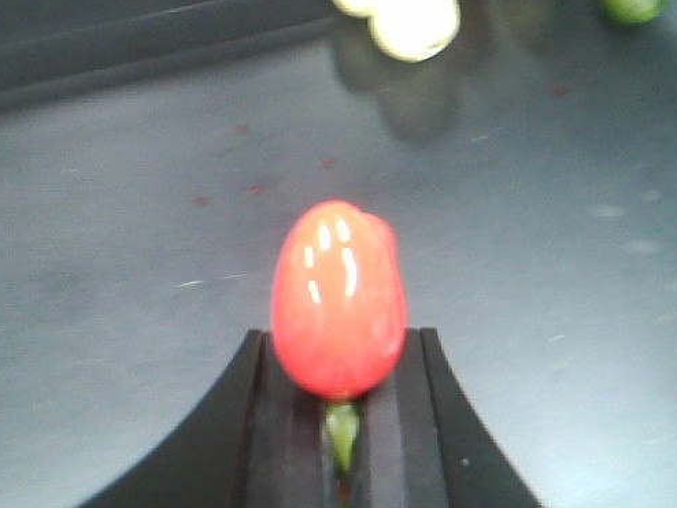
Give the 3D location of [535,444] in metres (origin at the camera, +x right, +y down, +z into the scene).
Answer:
(0.135, 0.131, 0.481)

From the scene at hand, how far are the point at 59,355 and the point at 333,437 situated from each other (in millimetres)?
475

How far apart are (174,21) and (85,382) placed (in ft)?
1.357

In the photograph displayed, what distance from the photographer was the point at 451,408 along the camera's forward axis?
0.102 meters

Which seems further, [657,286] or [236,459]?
[657,286]

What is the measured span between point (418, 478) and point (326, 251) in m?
0.041

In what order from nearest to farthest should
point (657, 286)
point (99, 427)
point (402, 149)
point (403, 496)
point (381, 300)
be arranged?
point (403, 496) < point (381, 300) < point (99, 427) < point (657, 286) < point (402, 149)

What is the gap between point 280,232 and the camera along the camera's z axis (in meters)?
0.581

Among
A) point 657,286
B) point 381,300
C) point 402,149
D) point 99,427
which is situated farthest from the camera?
point 402,149

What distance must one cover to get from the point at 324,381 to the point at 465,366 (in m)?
0.417

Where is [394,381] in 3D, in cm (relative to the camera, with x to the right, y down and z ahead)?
(0.9, 2.0, 10.9)

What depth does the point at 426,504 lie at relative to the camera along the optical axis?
0.082 metres

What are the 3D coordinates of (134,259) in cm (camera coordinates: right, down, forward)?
(-17.2, 0.4, 57.1)

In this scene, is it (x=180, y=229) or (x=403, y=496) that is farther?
(x=180, y=229)

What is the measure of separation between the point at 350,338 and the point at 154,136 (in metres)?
0.580

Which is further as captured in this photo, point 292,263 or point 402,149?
point 402,149

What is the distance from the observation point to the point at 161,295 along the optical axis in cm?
55.1

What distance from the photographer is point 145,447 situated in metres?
0.474

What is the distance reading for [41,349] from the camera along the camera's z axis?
0.528m

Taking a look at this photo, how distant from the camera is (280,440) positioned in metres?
0.100

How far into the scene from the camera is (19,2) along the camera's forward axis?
2.191 feet

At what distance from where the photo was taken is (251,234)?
58.1 cm

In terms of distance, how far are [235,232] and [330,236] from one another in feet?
1.564
